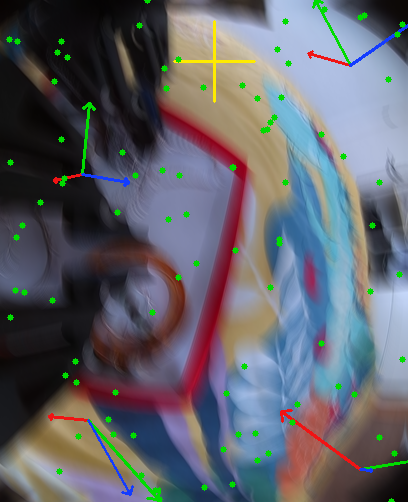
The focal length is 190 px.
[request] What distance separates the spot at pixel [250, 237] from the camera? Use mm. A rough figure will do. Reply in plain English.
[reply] I'd estimate 192 millimetres.
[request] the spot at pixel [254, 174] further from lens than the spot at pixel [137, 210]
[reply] Yes.
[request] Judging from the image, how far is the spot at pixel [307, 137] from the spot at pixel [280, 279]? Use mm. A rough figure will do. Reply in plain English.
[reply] Just about 472 millimetres.
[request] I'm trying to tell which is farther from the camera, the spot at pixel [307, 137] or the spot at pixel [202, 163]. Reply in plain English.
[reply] The spot at pixel [307, 137] is deeper.
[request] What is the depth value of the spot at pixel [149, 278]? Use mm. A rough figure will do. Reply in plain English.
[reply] Roughly 137 millimetres from the viewpoint.
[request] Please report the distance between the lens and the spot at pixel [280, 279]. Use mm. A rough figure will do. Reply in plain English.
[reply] Roughly 199 millimetres from the viewpoint.
